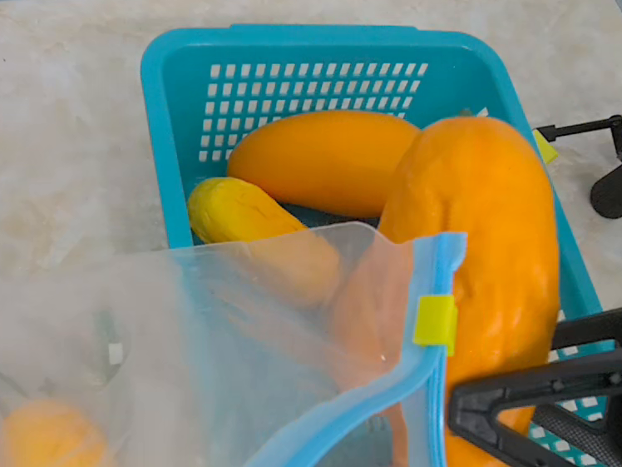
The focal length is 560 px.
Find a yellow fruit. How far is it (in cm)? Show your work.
Pixel: (322, 158)
Edge pixels: (310, 206), (331, 111)
Size in pixels = √((331 - 310)² + (206 - 111)²) = 97 px
Real size ≈ 6.3 cm
Distance = focal length × real size / size in pixels = 560 × 6.3 / 97 = 36.4 cm
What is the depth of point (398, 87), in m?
0.413
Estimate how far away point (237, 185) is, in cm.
37.2
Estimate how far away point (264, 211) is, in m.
0.364
